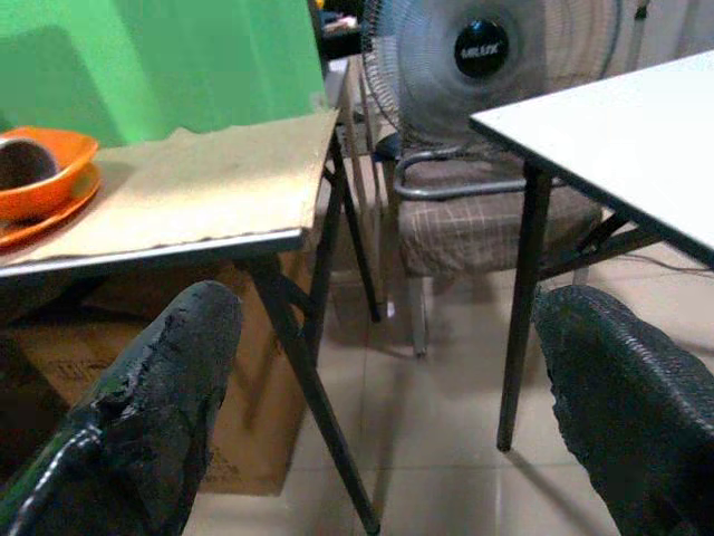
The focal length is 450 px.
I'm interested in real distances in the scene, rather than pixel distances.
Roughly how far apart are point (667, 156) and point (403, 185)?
62.5 centimetres

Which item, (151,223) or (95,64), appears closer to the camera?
(151,223)

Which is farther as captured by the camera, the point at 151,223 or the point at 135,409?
the point at 151,223

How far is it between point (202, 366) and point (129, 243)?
41.0cm

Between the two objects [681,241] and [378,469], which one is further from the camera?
[378,469]

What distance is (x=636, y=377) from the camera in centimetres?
6.8

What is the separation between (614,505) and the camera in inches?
3.03

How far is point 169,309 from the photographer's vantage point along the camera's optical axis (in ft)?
0.266

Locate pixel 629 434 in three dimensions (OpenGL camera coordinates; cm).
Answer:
(4.2, -2.7, -7.0)

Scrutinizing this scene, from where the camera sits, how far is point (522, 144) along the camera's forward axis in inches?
18.65

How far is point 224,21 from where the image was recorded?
601 millimetres

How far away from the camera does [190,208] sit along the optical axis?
485 mm

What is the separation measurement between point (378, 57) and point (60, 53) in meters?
0.517

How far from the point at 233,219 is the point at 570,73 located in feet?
2.228

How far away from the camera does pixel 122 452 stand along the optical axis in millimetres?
60

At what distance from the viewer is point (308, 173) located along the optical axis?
501mm

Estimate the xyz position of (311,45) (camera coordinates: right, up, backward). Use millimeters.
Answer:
(-60, 293, -611)
